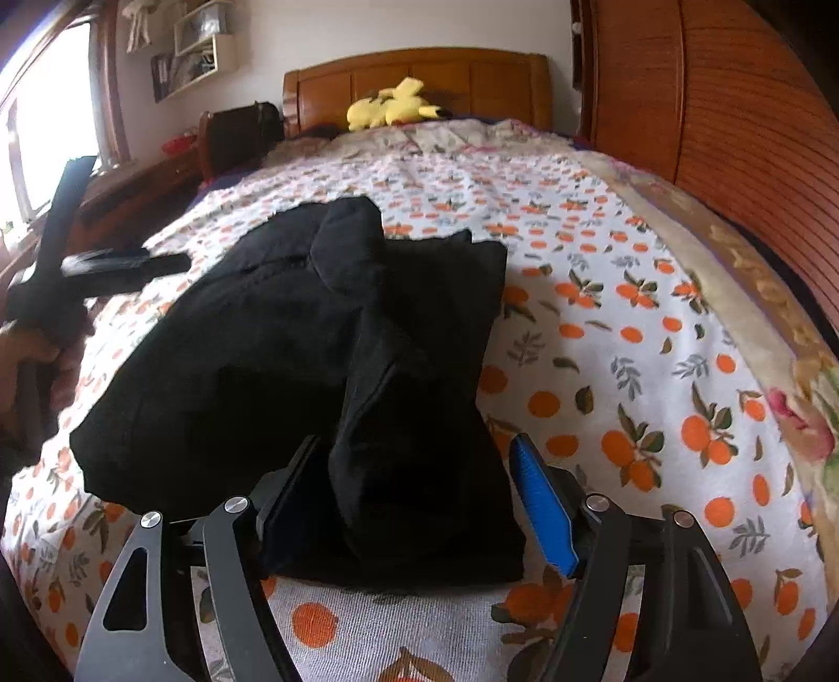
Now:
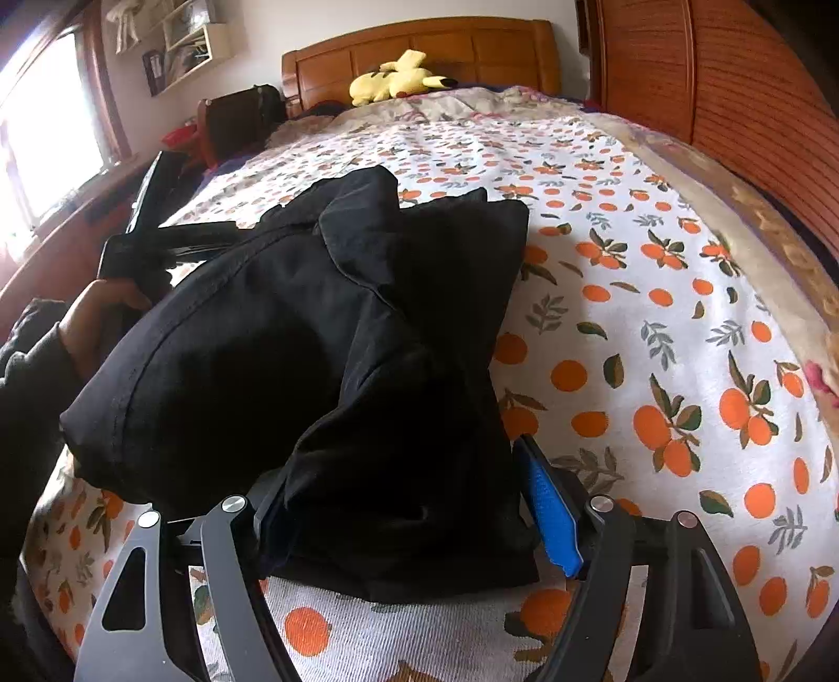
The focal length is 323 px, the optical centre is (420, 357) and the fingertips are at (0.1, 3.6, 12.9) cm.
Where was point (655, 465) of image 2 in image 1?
[621, 481]
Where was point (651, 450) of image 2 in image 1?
[618, 468]
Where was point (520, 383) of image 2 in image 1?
[500, 410]
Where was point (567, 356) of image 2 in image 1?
[543, 387]
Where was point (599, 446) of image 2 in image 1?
[570, 464]
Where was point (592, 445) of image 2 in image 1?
[563, 463]
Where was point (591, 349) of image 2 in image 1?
[564, 381]
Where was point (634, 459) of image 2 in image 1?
[602, 475]
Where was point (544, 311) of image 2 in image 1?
[524, 347]
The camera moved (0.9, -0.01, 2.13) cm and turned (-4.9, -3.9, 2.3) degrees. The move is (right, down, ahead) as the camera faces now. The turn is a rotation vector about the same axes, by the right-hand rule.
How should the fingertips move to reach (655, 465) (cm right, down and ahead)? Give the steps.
In image 1: (621, 481)
Lens distortion: noticeable, but triangulation still works here
Without the rotation = (621, 481) rotated by (4.9, 3.9, -2.3) degrees = (651, 447)
Shift in y = 447 - 465 = -18 px
Pixels from centre = 447 - 357 = 90 px
Depth = (focal length * move down - pixels from centre * move ahead) / shift = (323 * (-0.01) - 90 * 2.13) / (-18) = (-3.23 - 191.7) / (-18) = -194.93 / (-18) = 10.8 cm
Right of the camera ≈ 10.3 cm
Down from the camera ≈ 4.7 cm
From the fingertips = (right, down, depth) - fingertips = (10.3, 4.7, 10.8) - (0.1, 3.6, 12.9) = (10.2, 1.1, -2.1) cm
Between the fingers? no
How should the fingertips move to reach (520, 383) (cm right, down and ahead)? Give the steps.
In image 1: (500, 410)
Lens distortion: small
Without the rotation = (500, 410) rotated by (4.9, 3.9, -2.3) degrees = (524, 379)
Shift in x = 524 - 520 = 4 px, too small to triangulate
Estimated depth ≈ 16.7 cm
Right of the camera ≈ 5.4 cm
Down from the camera ≈ 1.4 cm
From the fingertips = (right, down, depth) - fingertips = (5.4, 1.4, 16.7) - (0.1, 3.6, 12.9) = (5.3, -2.2, 3.8) cm
Between the fingers? no
